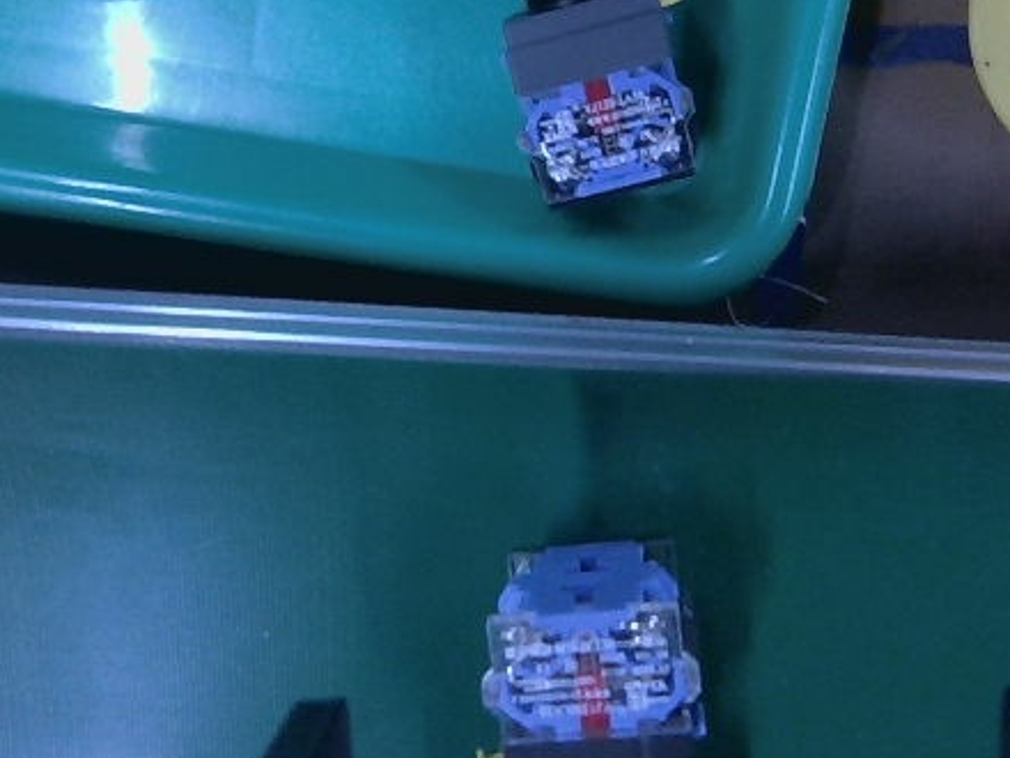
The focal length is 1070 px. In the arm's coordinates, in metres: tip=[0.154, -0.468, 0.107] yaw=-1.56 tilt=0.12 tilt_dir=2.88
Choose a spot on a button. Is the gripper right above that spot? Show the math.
Button: at (595, 664)
Spot straight below the gripper: (663, 642)
Gap right in the picture ≈ -0.012 m
Gap up in the picture ≈ -0.004 m
Picture right, in the arm's axes = (cos(yaw), sin(yaw)) = (cos(-1.56), sin(-1.56)) = (0.011, -1.000)
Picture up, in the arm's axes = (-sin(yaw), cos(yaw)) = (1.000, 0.011)
Move = gap right * picture right + gap up * picture up = -0.012 * (0.011, -1.000) + (-0.004) * (1.000, 0.011) = (-0.004, 0.012) m
New position = tip + move = (0.154, -0.468) + (-0.004, 0.012) = (0.150, -0.456) m
Length of the move = sqrt((-0.004)^2 + 0.012^2) = 0.013 m
Lined up (within 0.02 m)? 0.013 < 0.02, so yes
